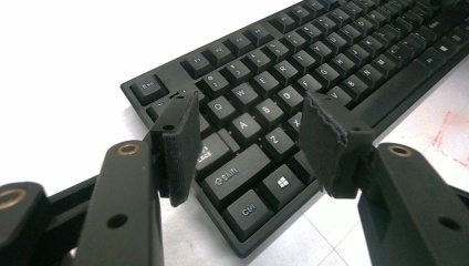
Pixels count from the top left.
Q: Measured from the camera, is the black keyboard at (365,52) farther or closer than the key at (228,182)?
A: farther
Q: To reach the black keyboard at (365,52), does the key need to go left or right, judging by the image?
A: right
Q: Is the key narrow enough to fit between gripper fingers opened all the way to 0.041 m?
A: yes
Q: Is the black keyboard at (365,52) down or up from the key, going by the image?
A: up
